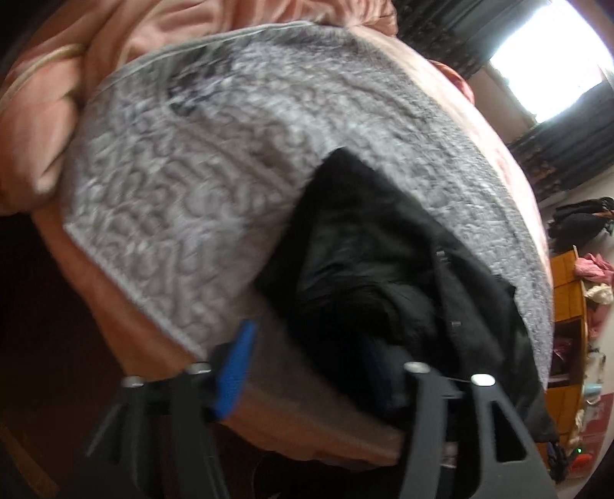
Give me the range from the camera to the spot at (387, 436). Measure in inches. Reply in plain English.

The range from the camera to the spot at (387, 436) is 7.4 in.

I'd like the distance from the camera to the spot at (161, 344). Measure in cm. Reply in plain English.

The spot at (161, 344) is at a depth of 14.3 cm.

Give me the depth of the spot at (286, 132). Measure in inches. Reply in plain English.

The spot at (286, 132) has a depth from the camera of 8.3 in.

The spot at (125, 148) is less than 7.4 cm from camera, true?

Nope.

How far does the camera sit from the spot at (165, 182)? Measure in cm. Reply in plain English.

The camera is separated from the spot at (165, 182) by 16.8 cm.

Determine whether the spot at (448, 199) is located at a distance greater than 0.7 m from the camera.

Nope.

